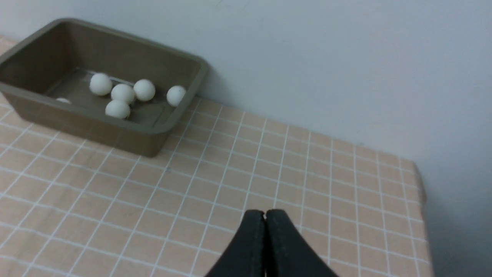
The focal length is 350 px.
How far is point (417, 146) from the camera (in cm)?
69.5
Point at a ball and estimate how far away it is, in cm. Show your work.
Location: (144, 87)
Edges: (141, 79), (148, 100)
Size in pixels = √((148 - 141)² + (100 - 79)²) = 22 px
Actual size ≈ 4.0 cm
Distance from the camera = focal length × actual size / size in pixels = 350 × 4.0 / 22 = 63.6 cm
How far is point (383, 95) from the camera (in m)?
0.637
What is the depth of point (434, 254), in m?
0.904
